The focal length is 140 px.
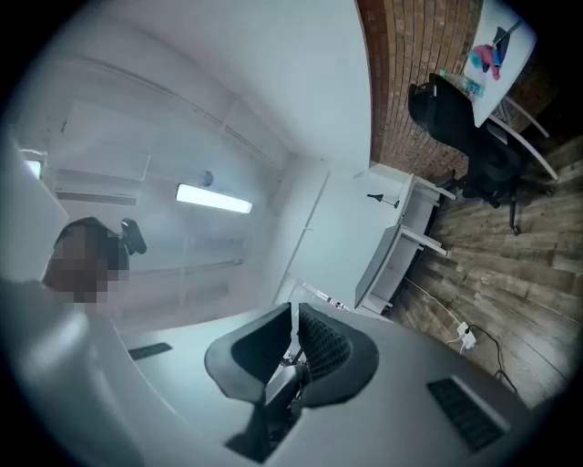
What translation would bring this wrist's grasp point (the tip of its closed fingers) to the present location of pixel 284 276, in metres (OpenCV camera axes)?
(-0.239, 0.796, 2.562)

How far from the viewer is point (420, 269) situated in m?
1.532

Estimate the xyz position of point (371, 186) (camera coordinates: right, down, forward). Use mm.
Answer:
(1231, -793, 2061)

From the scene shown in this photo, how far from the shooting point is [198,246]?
2070mm

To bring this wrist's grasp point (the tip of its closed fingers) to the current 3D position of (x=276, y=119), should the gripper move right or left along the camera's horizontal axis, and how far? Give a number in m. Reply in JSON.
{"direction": "left", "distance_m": 0.277}

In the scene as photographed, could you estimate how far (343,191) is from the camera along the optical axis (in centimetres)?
225.4

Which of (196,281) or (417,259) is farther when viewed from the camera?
(196,281)

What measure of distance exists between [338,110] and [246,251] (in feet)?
9.918

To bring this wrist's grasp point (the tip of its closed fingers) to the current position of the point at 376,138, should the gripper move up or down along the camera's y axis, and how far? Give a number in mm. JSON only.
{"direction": "up", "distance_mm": 1231}

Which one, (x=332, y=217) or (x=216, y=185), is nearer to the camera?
(x=216, y=185)

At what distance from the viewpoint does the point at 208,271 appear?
2512mm

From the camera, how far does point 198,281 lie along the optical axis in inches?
93.41

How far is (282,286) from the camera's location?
8.895ft

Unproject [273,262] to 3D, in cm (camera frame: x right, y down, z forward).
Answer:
(-47.5, 57.3, 275.8)

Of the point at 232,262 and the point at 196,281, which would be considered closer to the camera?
the point at 196,281

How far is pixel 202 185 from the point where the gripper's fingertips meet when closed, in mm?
1705

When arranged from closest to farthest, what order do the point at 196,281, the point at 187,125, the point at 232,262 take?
the point at 187,125, the point at 196,281, the point at 232,262

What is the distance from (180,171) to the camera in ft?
3.980

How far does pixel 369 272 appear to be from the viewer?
1.753 metres

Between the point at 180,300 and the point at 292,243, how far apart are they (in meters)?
2.577

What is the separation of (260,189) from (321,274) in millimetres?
1925

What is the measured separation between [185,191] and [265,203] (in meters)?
1.778

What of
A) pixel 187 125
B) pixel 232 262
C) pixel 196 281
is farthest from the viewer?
pixel 232 262

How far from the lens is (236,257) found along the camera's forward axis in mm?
3083

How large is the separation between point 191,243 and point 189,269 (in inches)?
22.49

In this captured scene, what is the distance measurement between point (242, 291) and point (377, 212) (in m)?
3.343

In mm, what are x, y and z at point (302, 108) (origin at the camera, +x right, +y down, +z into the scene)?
(64, -1392, 1205)
